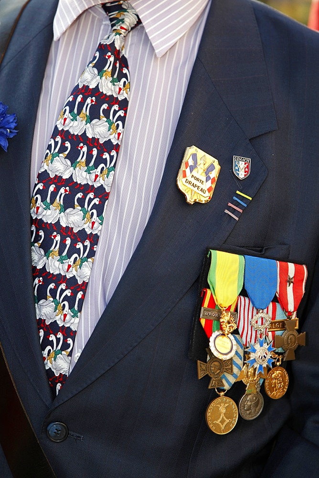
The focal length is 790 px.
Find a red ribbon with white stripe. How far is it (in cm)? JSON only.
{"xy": [291, 286], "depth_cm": 84.5}
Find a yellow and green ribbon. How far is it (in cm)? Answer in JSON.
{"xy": [226, 277], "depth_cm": 82.1}
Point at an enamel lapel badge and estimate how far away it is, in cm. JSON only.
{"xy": [197, 175], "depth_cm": 82.0}
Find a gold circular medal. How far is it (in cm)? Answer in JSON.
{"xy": [221, 415], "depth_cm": 82.3}
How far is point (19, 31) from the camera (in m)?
0.926
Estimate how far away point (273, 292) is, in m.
0.842
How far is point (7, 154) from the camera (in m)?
0.856
